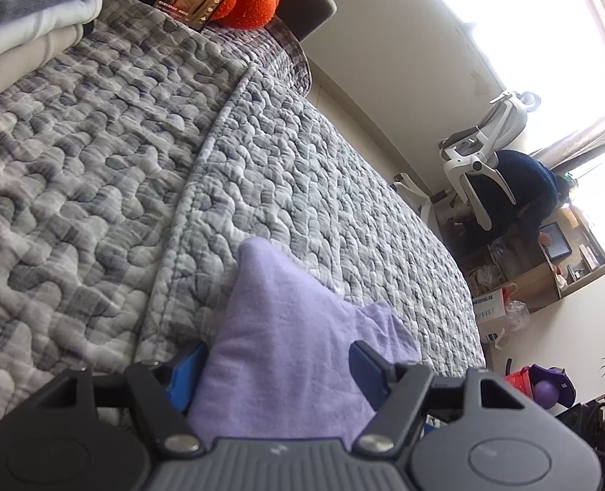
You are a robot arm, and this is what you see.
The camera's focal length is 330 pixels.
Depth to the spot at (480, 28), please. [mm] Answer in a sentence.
The spot at (480, 28) has a depth from the camera of 1587 mm.
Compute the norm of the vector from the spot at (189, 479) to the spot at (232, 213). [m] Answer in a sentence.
distance from the spot at (189, 479) to the spot at (232, 213) is roughly 0.178 m
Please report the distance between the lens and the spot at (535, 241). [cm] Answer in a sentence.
The spot at (535, 241) has a depth from the camera of 168.3 cm.
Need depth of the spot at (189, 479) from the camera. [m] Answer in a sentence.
In camera coordinates, the spot at (189, 479) has a depth of 0.045 m.
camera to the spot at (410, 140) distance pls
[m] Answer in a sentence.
The camera is separated from the spot at (410, 140) by 2.161 m.
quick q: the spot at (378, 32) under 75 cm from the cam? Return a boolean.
False
